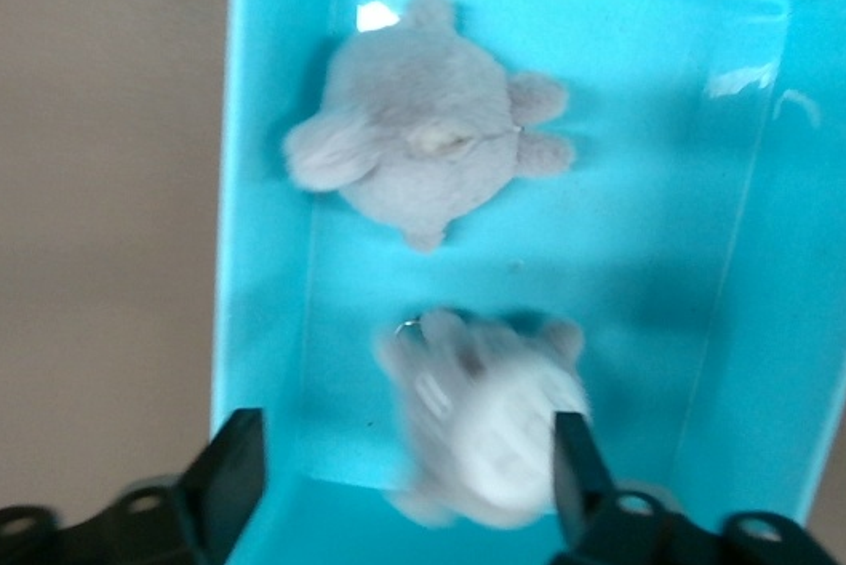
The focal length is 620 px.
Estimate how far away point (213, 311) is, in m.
0.342
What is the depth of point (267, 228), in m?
0.263
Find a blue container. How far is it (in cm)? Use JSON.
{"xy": [752, 56], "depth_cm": 29.9}
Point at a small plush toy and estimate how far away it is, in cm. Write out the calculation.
Location: (418, 136)
Opposite edges: (332, 62), (499, 188)
Size in pixels = sqrt((499 - 332)^2 + (188 - 62)^2) = 209 px
True size ≈ 9.5 cm
Distance from the camera = focal length * true size / size in pixels = 620 * 9.5 / 209 = 28.2 cm
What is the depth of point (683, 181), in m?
0.315
